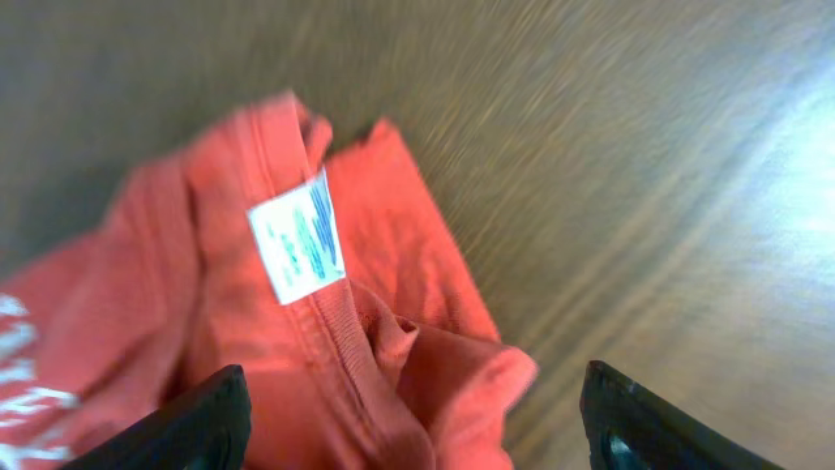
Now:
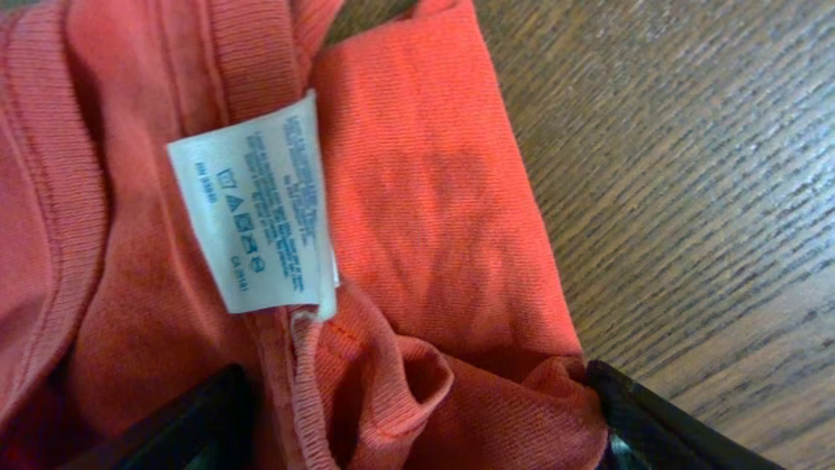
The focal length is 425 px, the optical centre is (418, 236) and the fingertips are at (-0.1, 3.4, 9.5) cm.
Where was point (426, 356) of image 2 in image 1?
[402, 319]
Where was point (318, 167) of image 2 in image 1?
[331, 212]
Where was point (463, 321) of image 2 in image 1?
[418, 305]
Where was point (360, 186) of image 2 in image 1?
[349, 233]
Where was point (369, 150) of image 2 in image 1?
[352, 215]
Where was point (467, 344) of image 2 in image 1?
[424, 315]
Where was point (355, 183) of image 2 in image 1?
[346, 232]
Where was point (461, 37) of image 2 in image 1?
[395, 149]
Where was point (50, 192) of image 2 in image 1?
[167, 265]
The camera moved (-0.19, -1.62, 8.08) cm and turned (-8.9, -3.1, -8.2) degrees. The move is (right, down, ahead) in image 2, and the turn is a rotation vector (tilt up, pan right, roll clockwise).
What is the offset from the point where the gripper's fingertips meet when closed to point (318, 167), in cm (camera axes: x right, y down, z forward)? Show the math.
Same point in image 1: (331, 212)
Lens distortion: small
With the camera's turn undone = (331, 212) rotated by (8.9, 3.1, 8.2) degrees = (362, 135)
Shift in x = 362 − 318 = 44 px
Pixels from centre = 362 − 418 = -56 px
Depth = (focal length × move right − pixels from centre × move ahead) ÷ shift = (425 × (-0.19) − (-56) × 8.08) ÷ 44 = (-80.75 − (-452.48)) ÷ 44 = 371.73 ÷ 44 = 8.4 cm
Right of the camera = (x − centre x) × depth ÷ focal length = (318 − 418) × 8.4 ÷ 425 = -2.0 cm
Down from the camera = (y − centre y) × depth ÷ focal length = (167 − 236) × 8.4 ÷ 425 = -1.4 cm
From the fingertips = (right, down, depth) − fingertips = (-2.0, -1.4, 8.4) − (-0.1, 3.4, 9.5) = (-1.9, -4.8, -1.1) cm
Between the fingers? no
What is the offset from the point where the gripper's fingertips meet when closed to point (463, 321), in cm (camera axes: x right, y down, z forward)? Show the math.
Same point in image 1: (418, 305)
Lens distortion: small
With the camera's turn undone = (418, 305) rotated by (8.9, 3.1, 8.2) degrees = (436, 240)
Shift in y = 240 − 321 = -81 px
Pixels from centre = 240 − 236 = 4 px
Depth = (focal length × move down − pixels from centre × move ahead) ÷ shift = (425 × (-1.62) − 4 × 8.08) ÷ (-81) = (-688.5 − 32.32) ÷ (-81) = -720.82 ÷ (-81) = 8.9 cm
Right of the camera = (x − centre x) × depth ÷ focal length = (463 − 418) × 8.9 ÷ 425 = 0.9 cm
Down from the camera = (y − centre y) × depth ÷ focal length = (321 − 236) × 8.9 ÷ 425 = 1.8 cm
From the fingertips = (right, down, depth) − fingertips = (0.9, 1.8, 8.9) − (-0.1, 3.4, 9.5) = (1.0, -1.6, -0.6) cm
Between the fingers? maybe
